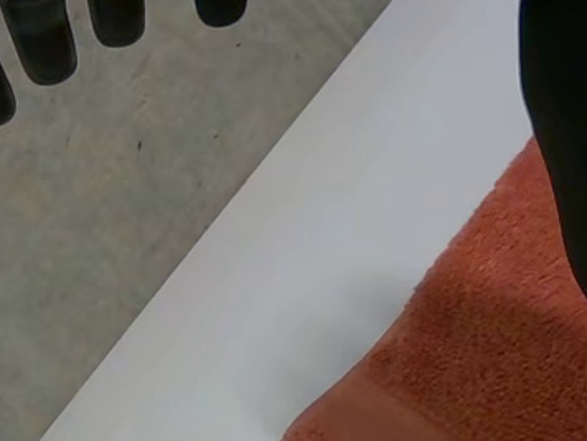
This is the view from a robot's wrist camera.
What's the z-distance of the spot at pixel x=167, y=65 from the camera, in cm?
roughly 59.5 cm
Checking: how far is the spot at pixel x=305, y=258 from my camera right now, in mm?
roughly 391 mm
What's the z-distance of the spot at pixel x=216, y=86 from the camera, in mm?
roughly 614 mm
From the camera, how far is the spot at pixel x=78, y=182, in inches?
roughly 22.9 in
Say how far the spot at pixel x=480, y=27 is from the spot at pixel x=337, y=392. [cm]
roughly 26.9 cm
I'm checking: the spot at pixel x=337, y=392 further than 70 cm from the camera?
no
